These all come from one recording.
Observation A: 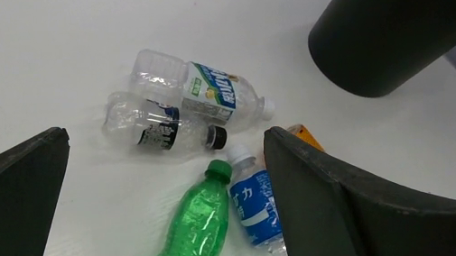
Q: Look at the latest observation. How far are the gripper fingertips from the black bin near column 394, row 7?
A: The gap between the jaw tips and the black bin near column 394, row 7 is about 17.1 inches.
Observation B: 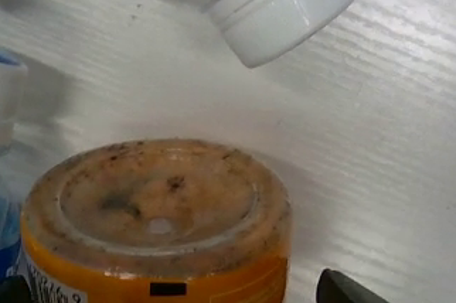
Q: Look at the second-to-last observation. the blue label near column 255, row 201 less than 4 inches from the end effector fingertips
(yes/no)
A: No
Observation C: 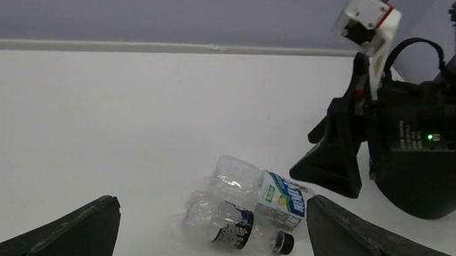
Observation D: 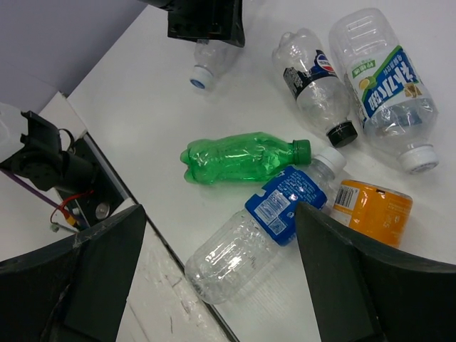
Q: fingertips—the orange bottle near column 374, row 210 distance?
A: Measured from the fingertips, the orange bottle near column 374, row 210 is 6.1 inches away.
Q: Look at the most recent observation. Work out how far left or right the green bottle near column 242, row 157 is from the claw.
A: The left/right gap between the gripper fingers and the green bottle near column 242, row 157 measures 0.8 inches to the right.
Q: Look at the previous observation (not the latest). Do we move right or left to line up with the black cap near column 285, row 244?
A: For alignment with the black cap near column 285, row 244, the direction of travel is right.
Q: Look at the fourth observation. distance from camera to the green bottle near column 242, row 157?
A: The green bottle near column 242, row 157 lies at roughly 13.2 inches from the camera.
